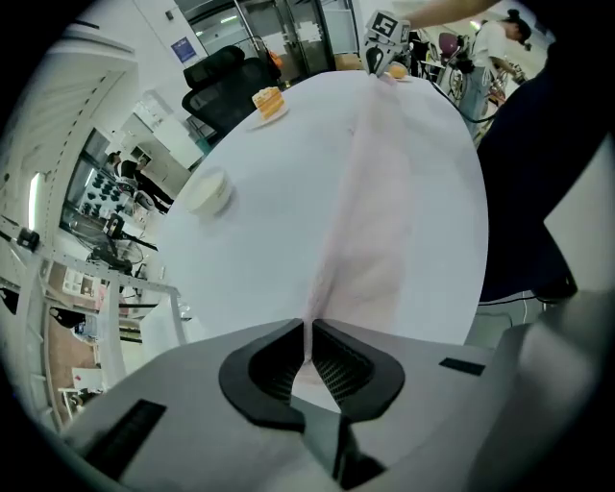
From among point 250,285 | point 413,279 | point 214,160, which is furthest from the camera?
point 214,160

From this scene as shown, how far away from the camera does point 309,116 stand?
0.955 feet

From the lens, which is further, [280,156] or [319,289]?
[280,156]

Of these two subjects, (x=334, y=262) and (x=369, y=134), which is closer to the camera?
(x=334, y=262)

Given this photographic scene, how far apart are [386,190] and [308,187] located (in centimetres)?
10.7

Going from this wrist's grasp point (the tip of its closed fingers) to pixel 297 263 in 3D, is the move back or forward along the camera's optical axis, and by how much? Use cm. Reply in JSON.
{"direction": "forward", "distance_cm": 5.8}

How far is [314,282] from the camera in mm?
155

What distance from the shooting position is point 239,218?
219 millimetres

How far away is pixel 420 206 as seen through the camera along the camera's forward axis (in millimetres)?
154

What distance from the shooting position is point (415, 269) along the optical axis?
133 millimetres

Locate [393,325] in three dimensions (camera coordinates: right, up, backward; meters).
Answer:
(0.086, -0.079, -0.121)

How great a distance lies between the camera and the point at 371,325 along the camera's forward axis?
13.2cm

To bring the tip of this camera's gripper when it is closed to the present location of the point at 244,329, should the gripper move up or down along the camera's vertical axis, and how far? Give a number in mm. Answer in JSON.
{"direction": "down", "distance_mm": 49}

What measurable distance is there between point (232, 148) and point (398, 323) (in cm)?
50.0

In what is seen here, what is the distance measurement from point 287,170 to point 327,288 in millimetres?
200

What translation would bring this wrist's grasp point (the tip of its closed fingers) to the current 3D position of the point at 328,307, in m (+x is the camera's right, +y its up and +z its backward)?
(0.014, -0.010, -0.032)

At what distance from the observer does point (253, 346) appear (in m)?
0.063

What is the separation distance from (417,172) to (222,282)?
0.327 meters

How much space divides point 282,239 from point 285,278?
0.163 feet

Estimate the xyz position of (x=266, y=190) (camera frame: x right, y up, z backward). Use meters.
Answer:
(-0.066, 0.091, -0.225)

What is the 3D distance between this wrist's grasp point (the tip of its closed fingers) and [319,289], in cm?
4.1

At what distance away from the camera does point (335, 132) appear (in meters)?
0.241

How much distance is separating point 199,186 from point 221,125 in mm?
725

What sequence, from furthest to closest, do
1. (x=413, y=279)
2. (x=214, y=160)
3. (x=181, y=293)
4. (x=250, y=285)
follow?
(x=214, y=160), (x=181, y=293), (x=250, y=285), (x=413, y=279)

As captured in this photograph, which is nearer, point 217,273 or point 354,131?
point 217,273

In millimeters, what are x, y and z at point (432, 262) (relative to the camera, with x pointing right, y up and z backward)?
(139, -19, -130)

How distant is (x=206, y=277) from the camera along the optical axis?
197 millimetres
